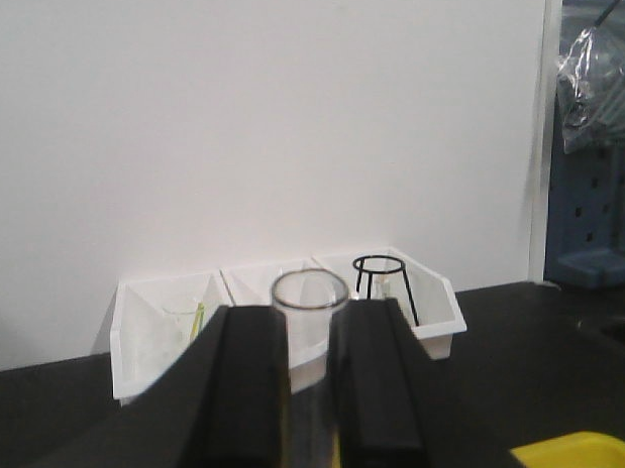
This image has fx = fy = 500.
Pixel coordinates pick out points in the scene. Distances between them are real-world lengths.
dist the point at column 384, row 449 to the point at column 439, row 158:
86.5 cm.
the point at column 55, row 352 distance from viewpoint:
75.8 cm.
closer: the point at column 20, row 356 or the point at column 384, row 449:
The point at column 384, row 449.
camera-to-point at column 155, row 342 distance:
75.3 cm.
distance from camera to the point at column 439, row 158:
89.2 cm.
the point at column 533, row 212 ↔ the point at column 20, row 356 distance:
92.2 cm.
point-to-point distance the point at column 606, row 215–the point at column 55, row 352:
102.8 cm.
